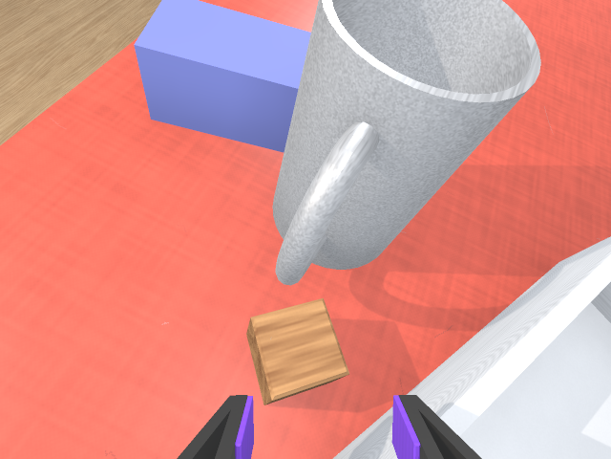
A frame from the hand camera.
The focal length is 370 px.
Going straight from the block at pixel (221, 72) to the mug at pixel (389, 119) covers 10.7 centimetres.
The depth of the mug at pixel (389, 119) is 10.0 centimetres.
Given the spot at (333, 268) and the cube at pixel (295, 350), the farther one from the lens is the spot at (333, 268).
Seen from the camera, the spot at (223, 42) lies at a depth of 18.1 centimetres.
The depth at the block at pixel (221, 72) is 17.4 centimetres.
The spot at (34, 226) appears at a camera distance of 16.7 centimetres.
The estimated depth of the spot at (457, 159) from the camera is 11.7 centimetres.
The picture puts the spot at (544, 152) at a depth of 26.4 centimetres.
